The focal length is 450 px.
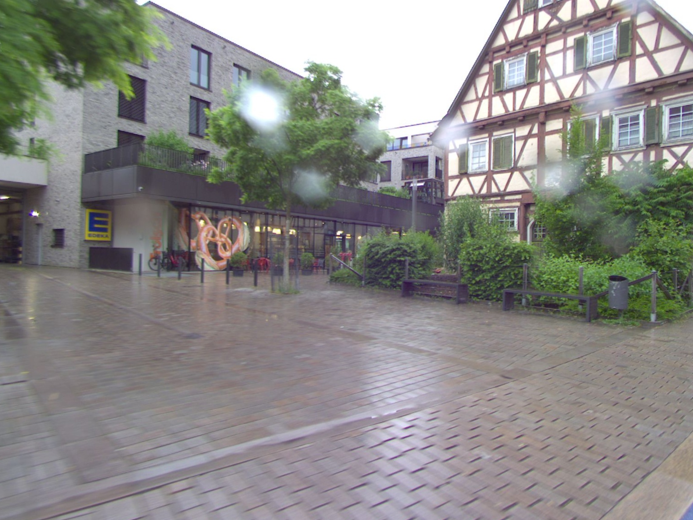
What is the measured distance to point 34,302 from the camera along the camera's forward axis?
34.9 feet

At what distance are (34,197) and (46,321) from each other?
929 inches

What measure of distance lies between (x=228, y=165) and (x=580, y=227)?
421 inches

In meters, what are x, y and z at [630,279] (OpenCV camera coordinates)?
(5.76, 0.38, 8.87)

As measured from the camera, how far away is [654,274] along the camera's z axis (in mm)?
9025

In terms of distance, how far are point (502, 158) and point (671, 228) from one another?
785cm

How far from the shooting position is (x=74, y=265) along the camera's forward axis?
23911 mm

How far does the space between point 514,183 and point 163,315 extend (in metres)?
13.9

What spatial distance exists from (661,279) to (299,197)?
10.6 metres

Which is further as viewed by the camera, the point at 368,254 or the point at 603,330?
the point at 368,254

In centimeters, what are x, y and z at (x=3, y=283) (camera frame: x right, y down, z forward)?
(-1067, 70, 1463)

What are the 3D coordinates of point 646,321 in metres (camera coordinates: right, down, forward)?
(6.20, 1.21, 9.05)

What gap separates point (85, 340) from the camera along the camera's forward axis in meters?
6.78

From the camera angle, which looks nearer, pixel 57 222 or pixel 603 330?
pixel 603 330

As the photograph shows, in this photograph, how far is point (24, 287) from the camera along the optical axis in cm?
1381

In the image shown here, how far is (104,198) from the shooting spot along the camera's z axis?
72.4 feet

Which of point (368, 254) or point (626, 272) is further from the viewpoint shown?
point (368, 254)

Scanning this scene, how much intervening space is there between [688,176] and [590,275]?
5451mm

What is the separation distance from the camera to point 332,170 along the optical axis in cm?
1372

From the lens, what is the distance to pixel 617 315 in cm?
944

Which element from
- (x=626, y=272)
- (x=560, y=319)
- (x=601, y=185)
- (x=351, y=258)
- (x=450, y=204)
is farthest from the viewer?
(x=351, y=258)

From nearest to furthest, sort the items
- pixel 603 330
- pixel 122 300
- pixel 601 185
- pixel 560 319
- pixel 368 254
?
1. pixel 603 330
2. pixel 560 319
3. pixel 122 300
4. pixel 601 185
5. pixel 368 254

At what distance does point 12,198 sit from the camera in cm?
3425
